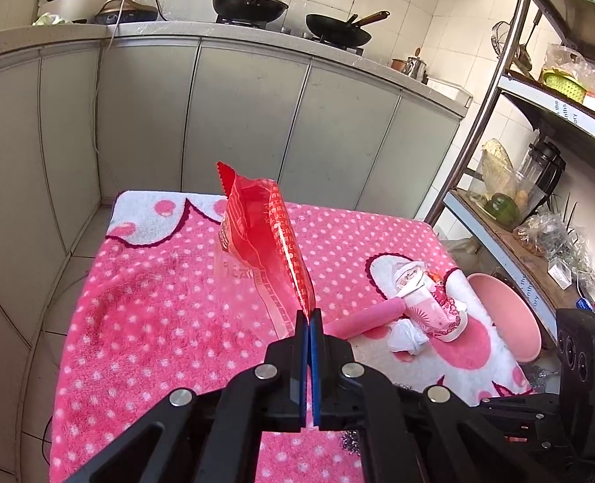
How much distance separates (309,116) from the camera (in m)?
0.958

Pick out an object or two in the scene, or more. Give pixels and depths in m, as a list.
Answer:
- red snack wrapper [267,232]: 0.152 m
- pink dotted towel [156,312]: 0.220 m
- pink basin [507,316]: 0.472 m
- metal shelf rack [490,237]: 0.553 m

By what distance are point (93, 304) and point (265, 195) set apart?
18.9cm

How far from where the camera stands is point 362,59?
2.700 ft

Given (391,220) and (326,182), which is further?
(326,182)

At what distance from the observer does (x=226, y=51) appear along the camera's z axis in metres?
0.736

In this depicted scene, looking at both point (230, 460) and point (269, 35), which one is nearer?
point (230, 460)

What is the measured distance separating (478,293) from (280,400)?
592 mm

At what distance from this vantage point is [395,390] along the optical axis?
0.218 ft

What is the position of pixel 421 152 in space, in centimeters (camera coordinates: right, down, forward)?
(57.7, -42.2, 114.5)

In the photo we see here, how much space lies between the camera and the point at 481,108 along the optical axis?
0.561 metres

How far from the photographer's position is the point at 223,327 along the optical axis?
9.14 inches

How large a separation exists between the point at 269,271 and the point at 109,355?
159 mm

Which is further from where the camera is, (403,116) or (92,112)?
(403,116)

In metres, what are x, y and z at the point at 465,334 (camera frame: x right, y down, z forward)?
(0.217, 0.121, 0.293)

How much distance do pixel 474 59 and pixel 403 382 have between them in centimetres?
146.5

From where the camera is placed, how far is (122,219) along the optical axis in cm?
28.8

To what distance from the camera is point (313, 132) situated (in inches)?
39.53
